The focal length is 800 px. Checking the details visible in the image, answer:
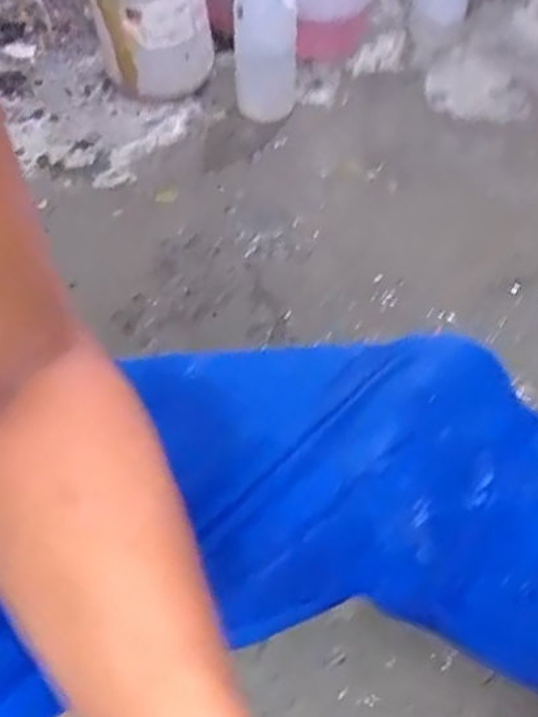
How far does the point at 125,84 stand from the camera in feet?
3.84

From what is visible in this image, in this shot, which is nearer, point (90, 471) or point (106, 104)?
point (90, 471)

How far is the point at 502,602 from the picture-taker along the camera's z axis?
1.540 feet

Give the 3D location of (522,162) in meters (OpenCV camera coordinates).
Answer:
(0.342, -0.263, 1.083)

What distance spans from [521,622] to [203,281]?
23.71 inches

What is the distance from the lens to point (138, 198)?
3.572 ft

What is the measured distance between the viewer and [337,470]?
42.2 cm

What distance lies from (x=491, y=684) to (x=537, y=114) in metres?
0.87

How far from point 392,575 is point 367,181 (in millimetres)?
742

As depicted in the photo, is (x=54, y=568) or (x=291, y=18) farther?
(x=291, y=18)

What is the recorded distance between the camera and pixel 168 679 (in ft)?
0.89

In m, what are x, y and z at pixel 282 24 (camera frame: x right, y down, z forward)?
(0.018, -0.450, 1.099)

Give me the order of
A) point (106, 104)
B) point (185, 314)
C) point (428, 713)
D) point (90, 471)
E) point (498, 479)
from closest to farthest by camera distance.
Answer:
point (90, 471)
point (498, 479)
point (428, 713)
point (185, 314)
point (106, 104)

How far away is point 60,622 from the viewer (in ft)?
0.97

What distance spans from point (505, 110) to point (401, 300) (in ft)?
1.55

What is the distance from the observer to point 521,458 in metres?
0.47

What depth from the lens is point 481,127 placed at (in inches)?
46.95

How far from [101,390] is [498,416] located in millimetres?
238

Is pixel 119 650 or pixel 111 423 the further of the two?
pixel 111 423

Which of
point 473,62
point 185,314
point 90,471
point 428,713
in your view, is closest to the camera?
point 90,471

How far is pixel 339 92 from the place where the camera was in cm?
120.4

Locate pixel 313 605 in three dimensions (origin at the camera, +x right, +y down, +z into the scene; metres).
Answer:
(0.026, 0.142, 0.456)

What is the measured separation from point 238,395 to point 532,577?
0.686ft
